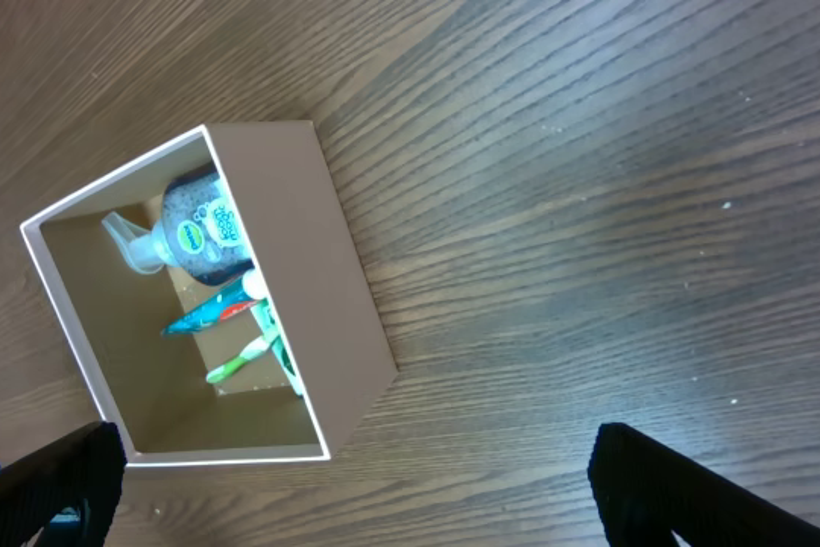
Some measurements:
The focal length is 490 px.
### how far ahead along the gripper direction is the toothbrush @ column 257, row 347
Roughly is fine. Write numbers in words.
two hundred forty-seven millimetres

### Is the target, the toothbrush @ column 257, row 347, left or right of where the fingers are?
left

